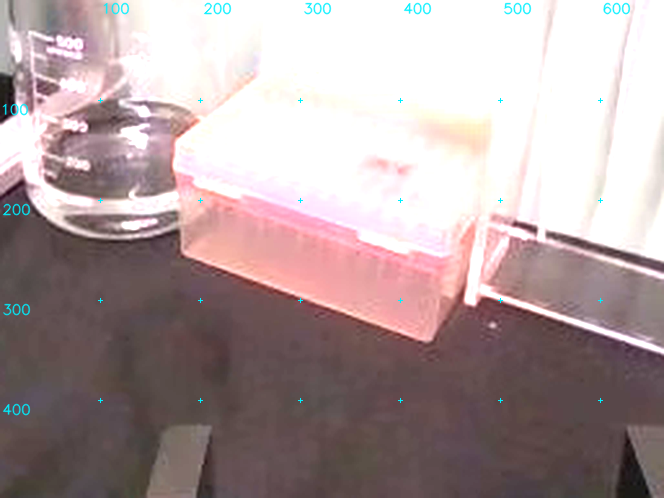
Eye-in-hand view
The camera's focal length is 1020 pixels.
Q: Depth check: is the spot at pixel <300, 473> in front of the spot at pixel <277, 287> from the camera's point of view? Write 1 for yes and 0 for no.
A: 1
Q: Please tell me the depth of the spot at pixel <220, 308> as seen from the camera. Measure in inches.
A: 15.6 inches
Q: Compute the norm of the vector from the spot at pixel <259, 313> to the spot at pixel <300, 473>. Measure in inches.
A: 3.1 inches
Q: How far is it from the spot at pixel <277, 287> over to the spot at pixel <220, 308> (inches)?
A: 1.0 inches
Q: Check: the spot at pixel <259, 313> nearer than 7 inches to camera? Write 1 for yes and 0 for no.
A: 0
